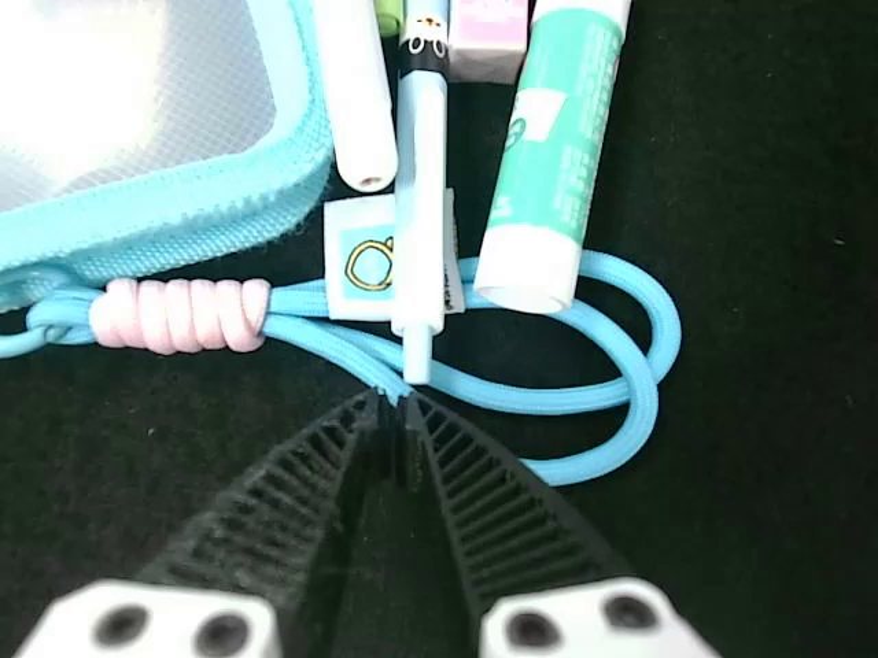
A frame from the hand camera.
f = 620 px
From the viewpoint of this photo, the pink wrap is 13.0 cm away.
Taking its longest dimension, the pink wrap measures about 3.5 cm.
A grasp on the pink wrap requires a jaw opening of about 1.5 cm.
